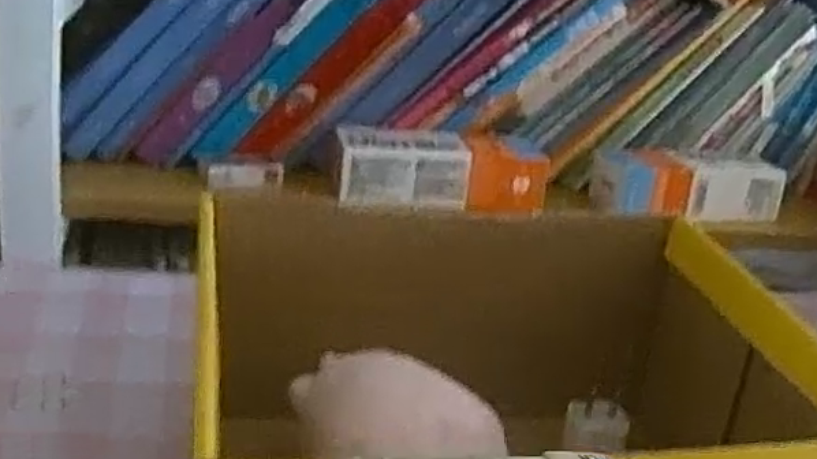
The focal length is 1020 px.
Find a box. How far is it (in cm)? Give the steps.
Position in the image: (466, 174)
Edges: (337, 165), (550, 177)
Apparent size = sqrt((550 - 337)**2 + (177 - 165)**2) = 213 px
Actual size ~ 15.0 cm
Depth = focal length * actual size / apparent size = 1020 * 15.0 / 213 = 71.8 cm
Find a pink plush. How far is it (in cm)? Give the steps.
Position in the image: (375, 402)
Edges: (294, 409), (484, 401)
Apparent size = sqrt((484 - 294)**2 + (409 - 401)**2) = 190 px
Actual size ~ 7.8 cm
Depth = focal length * actual size / apparent size = 1020 * 7.8 / 190 = 41.9 cm
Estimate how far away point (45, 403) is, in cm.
47.7
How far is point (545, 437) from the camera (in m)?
0.514
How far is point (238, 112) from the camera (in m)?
0.703
